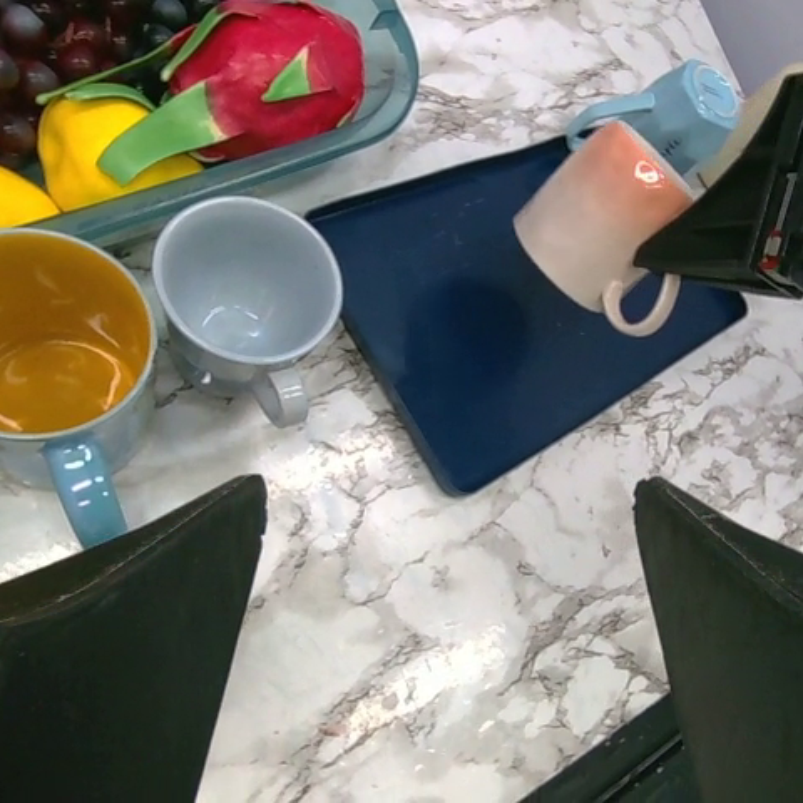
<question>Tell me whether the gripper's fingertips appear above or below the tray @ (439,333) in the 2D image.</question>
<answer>In the 2D image, the gripper's fingertips are below the tray @ (439,333).</answer>
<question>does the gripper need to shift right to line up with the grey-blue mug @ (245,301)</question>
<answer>no</answer>
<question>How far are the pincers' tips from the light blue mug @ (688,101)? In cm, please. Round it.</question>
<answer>Something like 45 cm.</answer>
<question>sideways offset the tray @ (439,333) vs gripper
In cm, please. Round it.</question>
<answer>Something like 2 cm to the left.</answer>
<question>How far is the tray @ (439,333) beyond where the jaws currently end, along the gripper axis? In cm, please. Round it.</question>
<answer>25 cm.</answer>
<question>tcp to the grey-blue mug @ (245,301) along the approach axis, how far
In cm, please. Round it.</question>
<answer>20 cm ahead.</answer>
